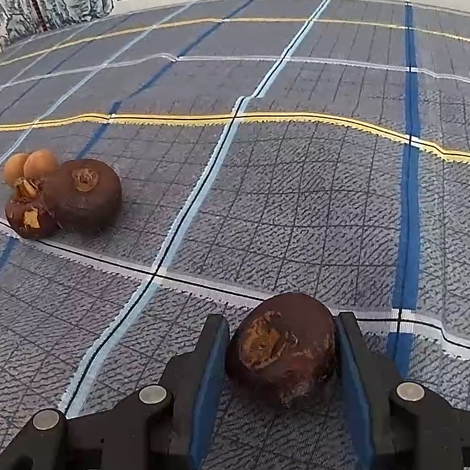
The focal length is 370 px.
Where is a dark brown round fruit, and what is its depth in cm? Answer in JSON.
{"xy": [283, 351], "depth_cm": 10.3}
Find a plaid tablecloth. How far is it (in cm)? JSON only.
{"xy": [460, 197], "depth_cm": 16.6}
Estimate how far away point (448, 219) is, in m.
0.157
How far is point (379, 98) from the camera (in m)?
0.229
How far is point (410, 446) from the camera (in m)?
0.064
